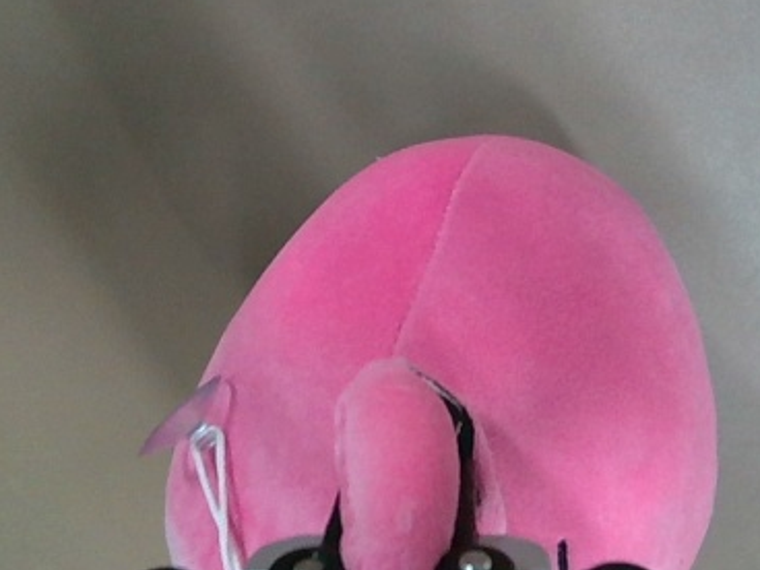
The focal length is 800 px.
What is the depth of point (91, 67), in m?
0.42
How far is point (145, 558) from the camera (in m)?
0.43
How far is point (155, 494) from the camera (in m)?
0.43
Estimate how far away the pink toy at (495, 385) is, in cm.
20.1
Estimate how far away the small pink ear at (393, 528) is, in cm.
11.6
